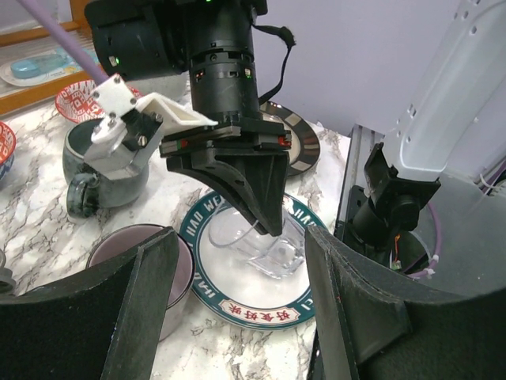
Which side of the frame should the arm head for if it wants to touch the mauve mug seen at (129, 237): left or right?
left

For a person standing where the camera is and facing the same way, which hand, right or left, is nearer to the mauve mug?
left

